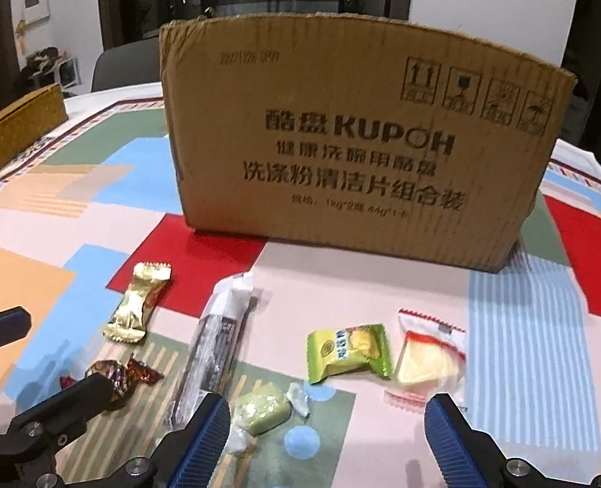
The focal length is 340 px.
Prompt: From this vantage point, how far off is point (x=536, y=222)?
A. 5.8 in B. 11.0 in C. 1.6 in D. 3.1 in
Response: B.

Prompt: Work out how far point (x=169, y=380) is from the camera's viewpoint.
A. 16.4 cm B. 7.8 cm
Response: A.

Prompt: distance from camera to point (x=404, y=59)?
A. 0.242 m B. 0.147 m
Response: B.

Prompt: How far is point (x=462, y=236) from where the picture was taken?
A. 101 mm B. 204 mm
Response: B.

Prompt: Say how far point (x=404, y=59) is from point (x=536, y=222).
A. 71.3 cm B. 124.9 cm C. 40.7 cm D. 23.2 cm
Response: D.

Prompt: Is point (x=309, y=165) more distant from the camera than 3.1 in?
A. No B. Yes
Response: B.

